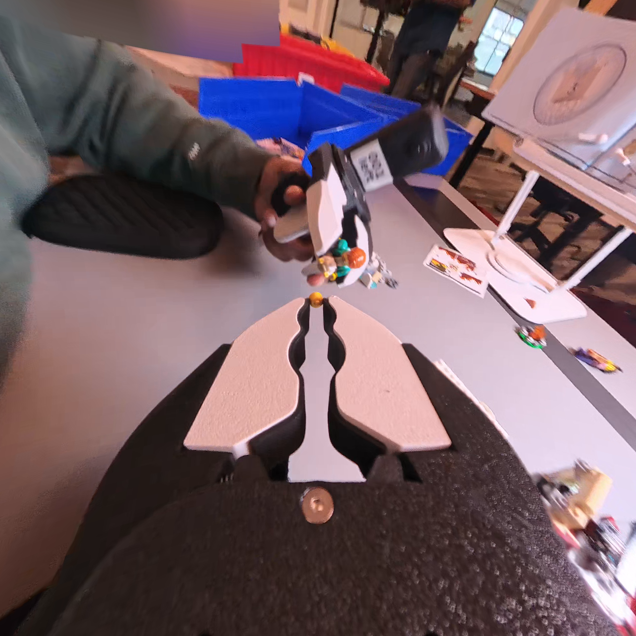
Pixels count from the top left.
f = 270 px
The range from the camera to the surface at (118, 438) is 18.0 cm.
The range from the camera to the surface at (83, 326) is 22.3 cm.
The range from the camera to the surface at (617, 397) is 32.5 cm.
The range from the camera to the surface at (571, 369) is 33.8 cm.
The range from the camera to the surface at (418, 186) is 63.0 cm.
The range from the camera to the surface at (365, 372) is 8.4 cm.
